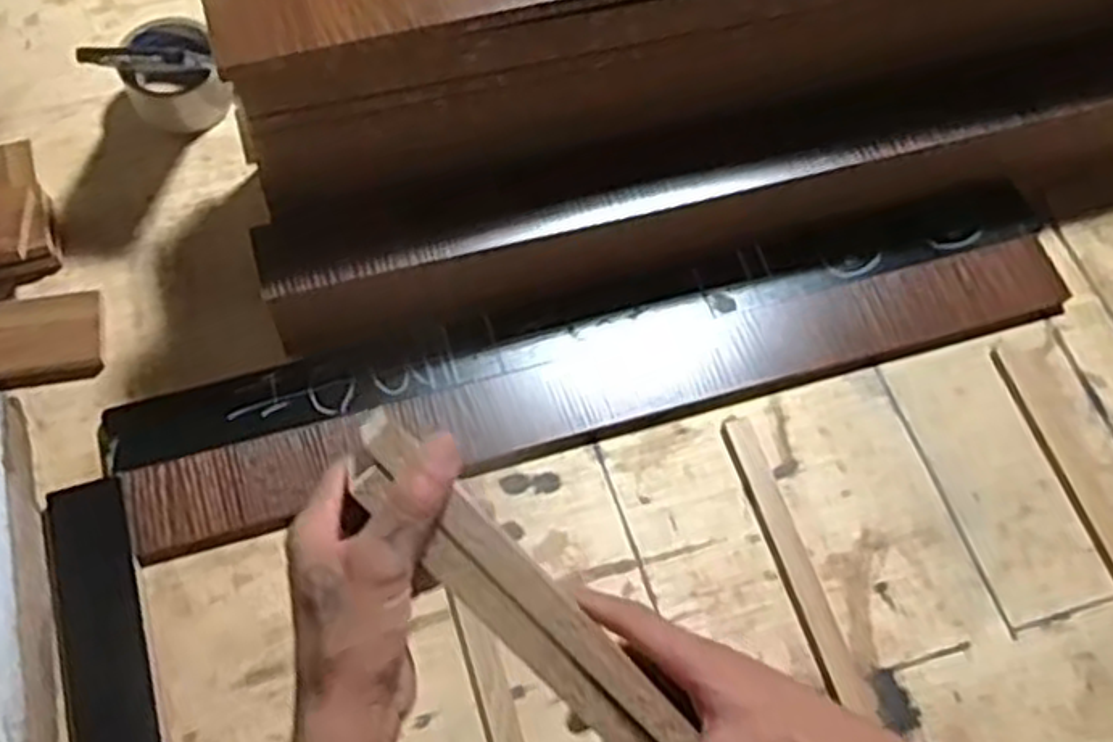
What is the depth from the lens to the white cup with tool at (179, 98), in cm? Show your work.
Opposite edges: (176, 15), (176, 136)
Actual span across the line of sight ≈ 10.5 cm
Apparent span = 136 - 15 = 121 px
Focal length ≈ 1040 px
Distance = focal length · actual span / apparent span = 1040 · 10.5 / 121 = 90.2 cm
